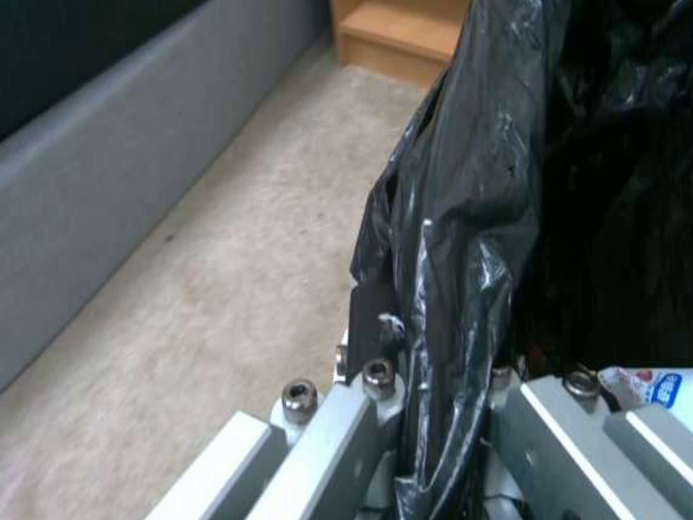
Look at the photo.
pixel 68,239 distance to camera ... 20 in
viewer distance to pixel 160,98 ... 22 in
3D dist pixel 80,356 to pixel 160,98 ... 11 in
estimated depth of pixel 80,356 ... 21 in
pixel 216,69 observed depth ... 25 in
